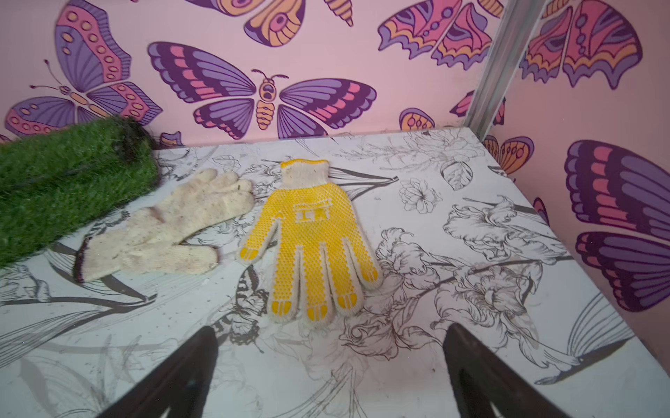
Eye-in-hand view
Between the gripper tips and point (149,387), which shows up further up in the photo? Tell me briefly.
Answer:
The gripper tips are further up in the photo.
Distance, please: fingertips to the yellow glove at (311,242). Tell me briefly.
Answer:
0.190 metres.
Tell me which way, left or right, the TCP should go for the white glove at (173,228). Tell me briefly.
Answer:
From what I can see, left.
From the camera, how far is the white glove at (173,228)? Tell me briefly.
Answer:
Its depth is about 0.306 metres.
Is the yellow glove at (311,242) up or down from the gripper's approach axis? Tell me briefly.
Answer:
Go down.
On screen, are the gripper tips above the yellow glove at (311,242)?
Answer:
No.
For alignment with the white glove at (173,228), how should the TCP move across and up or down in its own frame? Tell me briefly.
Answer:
Move 0.205 metres left and 0.074 metres down.
